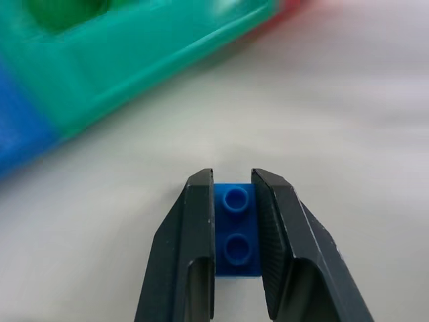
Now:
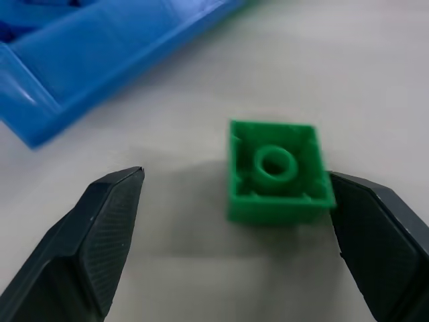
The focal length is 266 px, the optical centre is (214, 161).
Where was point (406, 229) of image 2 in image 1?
on the gripper
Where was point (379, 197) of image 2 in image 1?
on the gripper
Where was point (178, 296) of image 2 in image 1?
out of view
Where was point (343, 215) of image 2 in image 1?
on the gripper
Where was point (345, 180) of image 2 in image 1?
on the gripper
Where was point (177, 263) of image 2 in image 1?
out of view
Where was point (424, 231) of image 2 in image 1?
on the gripper
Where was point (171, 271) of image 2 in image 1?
out of view
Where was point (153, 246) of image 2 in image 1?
out of view
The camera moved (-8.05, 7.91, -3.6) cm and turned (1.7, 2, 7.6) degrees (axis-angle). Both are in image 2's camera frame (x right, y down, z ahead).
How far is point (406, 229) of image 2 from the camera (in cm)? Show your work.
Same point in image 1: it moves with the camera, so can't triangulate
Estimated depth: about 6.1 cm
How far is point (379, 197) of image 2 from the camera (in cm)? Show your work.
Same point in image 1: it moves with the camera, so can't triangulate
Estimated depth: about 7.1 cm
